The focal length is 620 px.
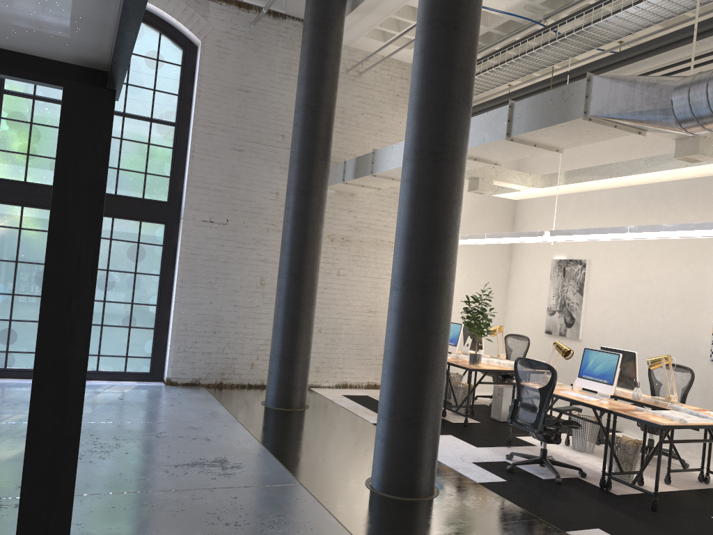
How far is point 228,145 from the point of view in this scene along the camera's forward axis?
8.66m

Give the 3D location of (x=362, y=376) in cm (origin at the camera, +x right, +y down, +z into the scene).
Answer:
(9, 156, 966)

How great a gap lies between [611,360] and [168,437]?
4.40 m

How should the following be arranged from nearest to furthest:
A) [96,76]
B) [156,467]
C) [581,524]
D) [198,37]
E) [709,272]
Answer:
[96,76] < [581,524] < [156,467] < [709,272] < [198,37]

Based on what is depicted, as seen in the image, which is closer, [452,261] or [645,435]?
[452,261]

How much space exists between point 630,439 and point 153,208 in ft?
21.4

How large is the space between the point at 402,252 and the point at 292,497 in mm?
2059

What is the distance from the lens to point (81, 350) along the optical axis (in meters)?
2.02

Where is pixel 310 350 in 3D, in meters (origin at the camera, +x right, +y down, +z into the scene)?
(-0.59, 0.94, 7.84)

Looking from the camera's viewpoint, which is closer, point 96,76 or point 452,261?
point 96,76

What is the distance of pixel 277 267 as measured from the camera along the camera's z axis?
9.02m

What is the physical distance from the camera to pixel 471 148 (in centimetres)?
581

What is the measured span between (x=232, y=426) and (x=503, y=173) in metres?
4.47

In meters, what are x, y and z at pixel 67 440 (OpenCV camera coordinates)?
(-0.94, 0.53, 2.02)

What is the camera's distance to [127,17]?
4.73 feet

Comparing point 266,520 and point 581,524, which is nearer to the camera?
point 266,520

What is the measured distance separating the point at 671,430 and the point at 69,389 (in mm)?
5725

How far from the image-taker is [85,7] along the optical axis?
161 cm

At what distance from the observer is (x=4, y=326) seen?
7.87 m

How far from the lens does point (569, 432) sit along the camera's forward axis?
282 inches

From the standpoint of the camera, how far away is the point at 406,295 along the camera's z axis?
490 centimetres

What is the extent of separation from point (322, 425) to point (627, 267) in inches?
186

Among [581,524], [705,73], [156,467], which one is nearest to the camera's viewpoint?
[705,73]
